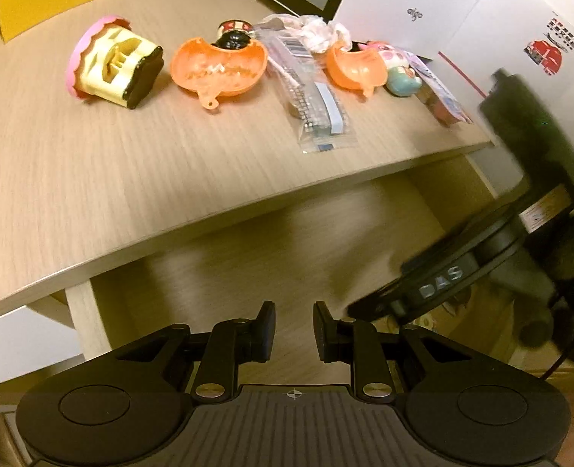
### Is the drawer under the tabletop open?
Yes, it is open.

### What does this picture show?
A black robot gripper reaches toward an open, mostly empty wooden drawer beneath a tabletop with small colourful items on it, while another black robotic arm reaches in from the right.

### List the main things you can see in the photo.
Wooden tabletop, open drawer, black gripper, another black robotic arm, small orange objects, a pink, yellow and brown object, clear plastic packet

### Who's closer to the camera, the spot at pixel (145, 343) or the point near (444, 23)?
The spot at pixel (145, 343) is closer to the camera.

